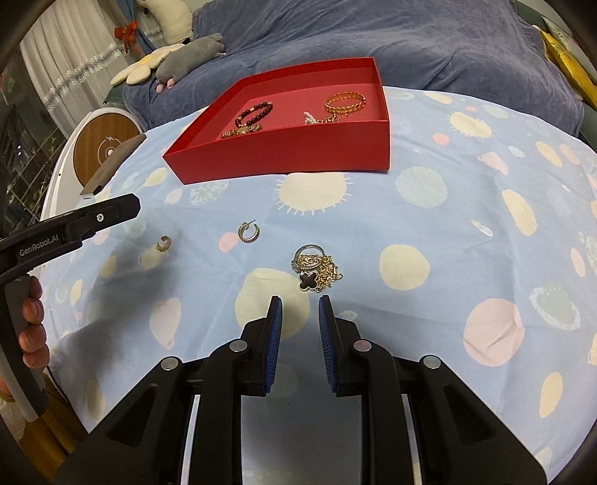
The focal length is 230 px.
Estimate depth: the spot at 209,96. [millimetres] Number only. 785
The spot at 428,102 to the spot at 453,266, how far in millimetres? Number only. 263
Depth estimate for the spot at 238,344, please. [millimetres] Number only. 79
Tell me how far it is between the spot at 238,344 and the spot at 384,251. [millimetres] Number only. 111
Does the spot at 447,207 sit beyond the 86 mm mark from the camera? Yes
At what distance from the camera does the spot at 123,306 appear in millimetres? Number only. 175
